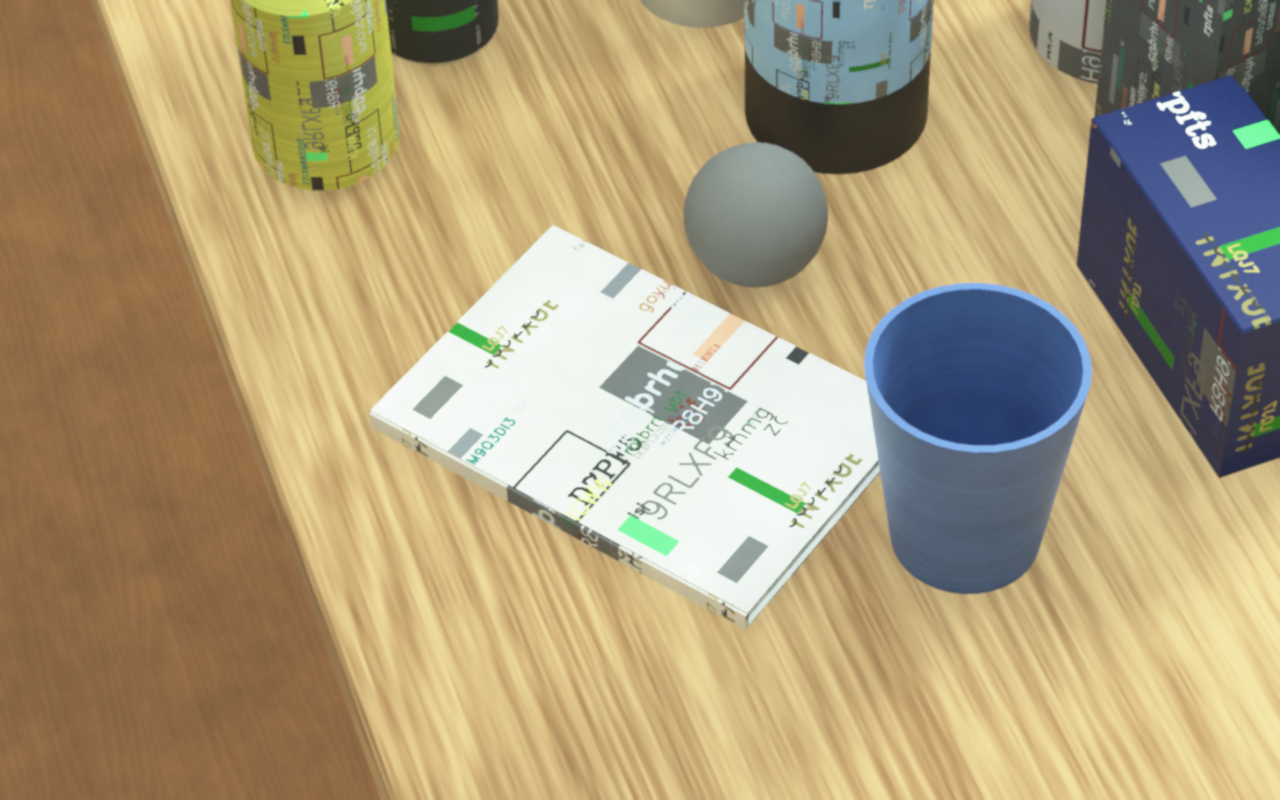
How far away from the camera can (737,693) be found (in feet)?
4.10

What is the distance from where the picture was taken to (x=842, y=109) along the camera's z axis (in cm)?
139.2

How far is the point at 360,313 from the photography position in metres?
1.38

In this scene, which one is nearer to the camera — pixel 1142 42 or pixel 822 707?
pixel 822 707

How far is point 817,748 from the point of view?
123.3 cm

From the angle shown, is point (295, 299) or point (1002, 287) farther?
point (295, 299)

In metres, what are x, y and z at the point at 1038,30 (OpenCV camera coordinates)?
(0.166, -0.154, 1.449)

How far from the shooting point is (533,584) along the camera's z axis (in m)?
1.28

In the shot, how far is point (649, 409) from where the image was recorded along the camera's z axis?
1.33m

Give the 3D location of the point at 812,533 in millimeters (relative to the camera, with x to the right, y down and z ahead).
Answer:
(64, 49, 1285)

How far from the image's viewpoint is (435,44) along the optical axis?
145.4cm

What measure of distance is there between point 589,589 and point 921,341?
15.3cm

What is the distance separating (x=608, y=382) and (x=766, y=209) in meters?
0.09

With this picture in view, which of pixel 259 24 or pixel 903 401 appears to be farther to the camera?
pixel 259 24

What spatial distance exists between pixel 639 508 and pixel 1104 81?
281 mm

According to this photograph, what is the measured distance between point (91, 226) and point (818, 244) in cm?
141.5

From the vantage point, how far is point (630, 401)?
1.33 metres
